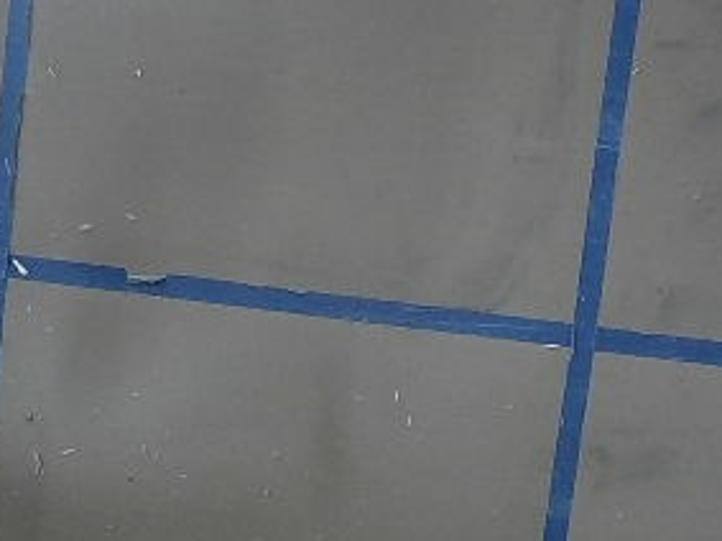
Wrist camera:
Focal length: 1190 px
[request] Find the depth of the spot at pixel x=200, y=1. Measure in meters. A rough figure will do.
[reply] 0.49 meters
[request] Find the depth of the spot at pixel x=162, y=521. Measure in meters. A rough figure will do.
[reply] 0.49 meters
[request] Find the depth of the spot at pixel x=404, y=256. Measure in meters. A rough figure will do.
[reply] 0.48 meters
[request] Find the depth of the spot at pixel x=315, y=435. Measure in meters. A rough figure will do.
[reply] 0.49 meters
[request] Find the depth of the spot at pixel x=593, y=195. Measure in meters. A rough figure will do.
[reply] 0.48 meters
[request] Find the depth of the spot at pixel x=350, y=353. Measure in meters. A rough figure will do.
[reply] 0.49 meters
